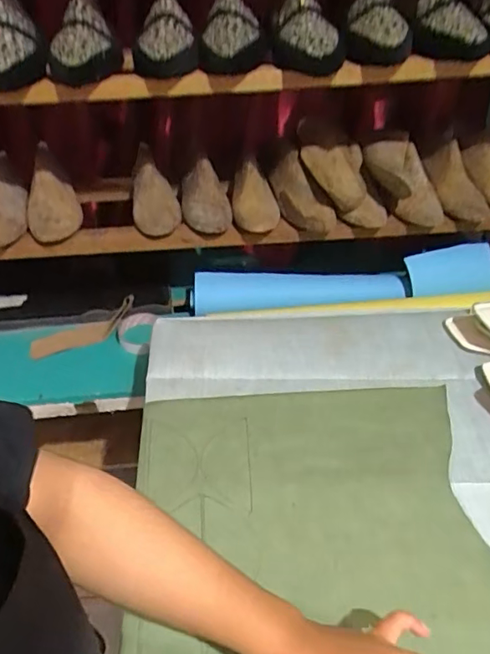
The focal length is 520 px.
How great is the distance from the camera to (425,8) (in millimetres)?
647

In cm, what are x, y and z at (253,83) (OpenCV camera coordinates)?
(1.1, -30.6, 65.2)

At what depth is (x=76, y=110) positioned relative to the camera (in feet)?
3.338

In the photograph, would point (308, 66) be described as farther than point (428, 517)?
Yes

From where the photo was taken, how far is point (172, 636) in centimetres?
44.6

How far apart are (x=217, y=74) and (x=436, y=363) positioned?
0.470 m

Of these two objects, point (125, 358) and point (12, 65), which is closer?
point (12, 65)

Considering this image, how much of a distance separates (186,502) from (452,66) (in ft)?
1.954

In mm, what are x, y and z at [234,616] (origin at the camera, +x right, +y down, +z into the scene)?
(-7, 196, 353)

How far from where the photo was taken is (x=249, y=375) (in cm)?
67.9

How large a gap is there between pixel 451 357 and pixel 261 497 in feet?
1.081

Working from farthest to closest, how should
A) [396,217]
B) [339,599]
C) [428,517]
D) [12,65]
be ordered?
[396,217], [12,65], [428,517], [339,599]

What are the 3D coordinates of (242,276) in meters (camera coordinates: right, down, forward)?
(-0.004, -0.095, 0.972)

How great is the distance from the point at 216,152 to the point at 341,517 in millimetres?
782

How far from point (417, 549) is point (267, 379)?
0.268 meters

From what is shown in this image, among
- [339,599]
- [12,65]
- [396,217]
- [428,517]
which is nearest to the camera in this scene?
[339,599]

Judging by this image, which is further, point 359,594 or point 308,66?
point 308,66

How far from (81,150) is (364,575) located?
0.936 metres

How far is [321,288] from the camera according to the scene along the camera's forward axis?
3.129ft

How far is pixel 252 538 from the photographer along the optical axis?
1.682ft

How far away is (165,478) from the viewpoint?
22.12 inches

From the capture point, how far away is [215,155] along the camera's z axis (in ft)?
3.536

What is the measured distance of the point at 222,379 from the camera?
2.227ft
